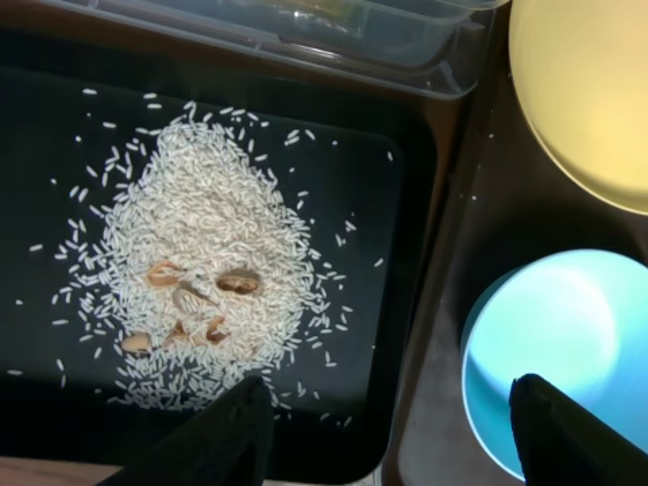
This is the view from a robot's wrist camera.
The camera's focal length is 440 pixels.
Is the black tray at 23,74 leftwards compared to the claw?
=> yes
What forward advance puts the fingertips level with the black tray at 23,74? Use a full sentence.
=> The gripper's remaining advance to be level with the black tray at 23,74 is 6.5 inches.
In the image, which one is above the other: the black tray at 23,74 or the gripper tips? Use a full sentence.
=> In the image, the black tray at 23,74 is above the gripper tips.
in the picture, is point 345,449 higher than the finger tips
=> No.
